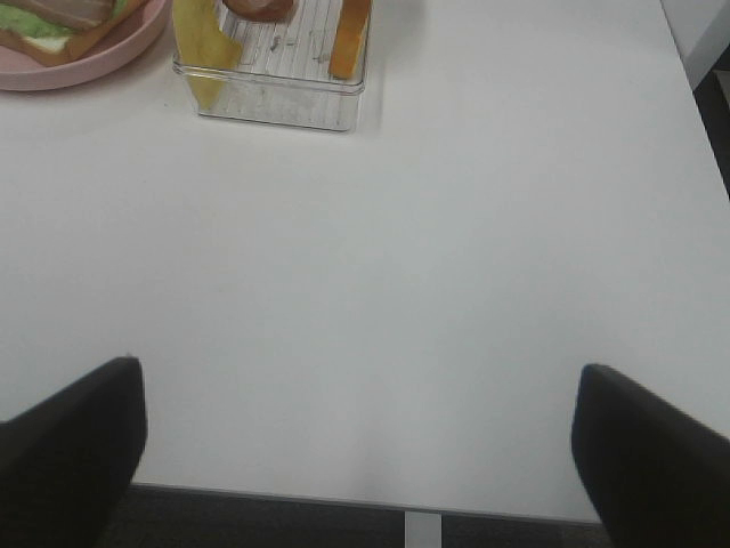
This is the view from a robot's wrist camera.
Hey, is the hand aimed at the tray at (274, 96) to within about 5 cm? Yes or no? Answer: No
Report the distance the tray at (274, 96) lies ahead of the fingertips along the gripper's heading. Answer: 0.314 m
